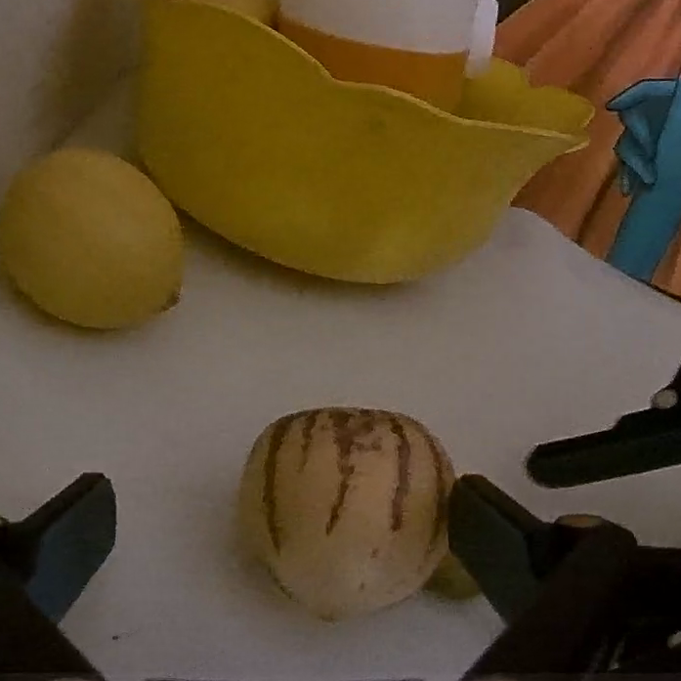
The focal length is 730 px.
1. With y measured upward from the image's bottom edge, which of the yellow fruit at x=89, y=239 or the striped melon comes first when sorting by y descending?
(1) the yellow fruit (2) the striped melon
(1) the yellow fruit
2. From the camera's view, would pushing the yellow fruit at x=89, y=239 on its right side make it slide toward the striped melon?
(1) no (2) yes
(1) no
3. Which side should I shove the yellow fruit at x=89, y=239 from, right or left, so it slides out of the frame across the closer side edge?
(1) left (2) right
(2) right
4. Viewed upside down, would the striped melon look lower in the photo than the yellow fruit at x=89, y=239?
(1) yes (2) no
(2) no
